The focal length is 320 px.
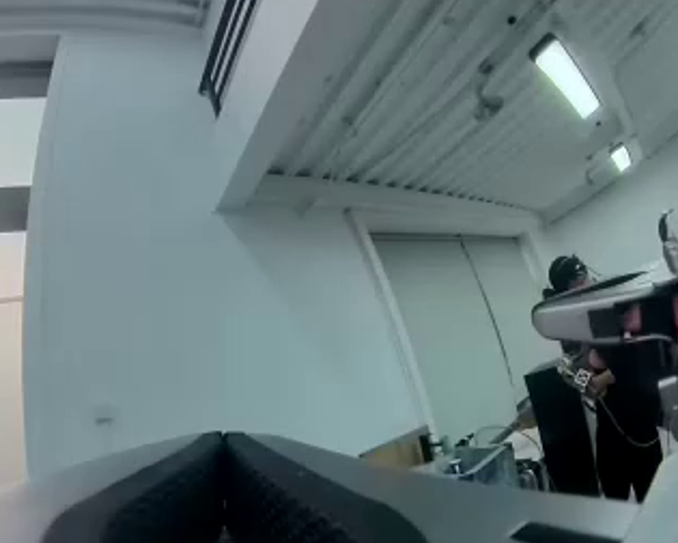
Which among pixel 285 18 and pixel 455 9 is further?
pixel 455 9

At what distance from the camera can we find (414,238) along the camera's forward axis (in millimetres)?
3769

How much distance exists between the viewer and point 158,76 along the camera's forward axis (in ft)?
8.150

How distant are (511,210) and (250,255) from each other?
174.42 inches

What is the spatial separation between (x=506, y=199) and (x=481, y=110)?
2425mm

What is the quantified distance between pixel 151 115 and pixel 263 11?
1423 mm

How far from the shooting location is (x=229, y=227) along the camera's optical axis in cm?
219.0

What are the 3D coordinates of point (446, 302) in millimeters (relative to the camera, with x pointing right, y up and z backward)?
(1148, -324, -3612)

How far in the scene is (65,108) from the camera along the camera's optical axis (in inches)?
70.57

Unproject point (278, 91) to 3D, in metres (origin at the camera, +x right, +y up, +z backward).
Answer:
(-0.249, 0.894, -1.491)

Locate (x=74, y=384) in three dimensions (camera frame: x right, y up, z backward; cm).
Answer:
(-130.3, -60.8, -122.7)

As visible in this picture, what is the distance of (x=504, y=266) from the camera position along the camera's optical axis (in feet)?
15.728

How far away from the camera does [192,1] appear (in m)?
2.850

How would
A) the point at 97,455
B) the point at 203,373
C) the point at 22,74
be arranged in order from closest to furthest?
the point at 97,455 < the point at 203,373 < the point at 22,74

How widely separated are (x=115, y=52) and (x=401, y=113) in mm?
2775

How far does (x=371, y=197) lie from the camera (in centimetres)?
312.0

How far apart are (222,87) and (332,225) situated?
1.474 metres

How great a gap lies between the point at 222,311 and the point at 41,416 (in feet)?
3.951

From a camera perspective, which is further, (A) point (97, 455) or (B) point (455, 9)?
(B) point (455, 9)

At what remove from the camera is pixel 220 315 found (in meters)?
1.880

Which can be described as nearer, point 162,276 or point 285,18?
point 285,18

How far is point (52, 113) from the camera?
1.711 m

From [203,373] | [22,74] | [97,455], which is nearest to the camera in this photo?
[97,455]
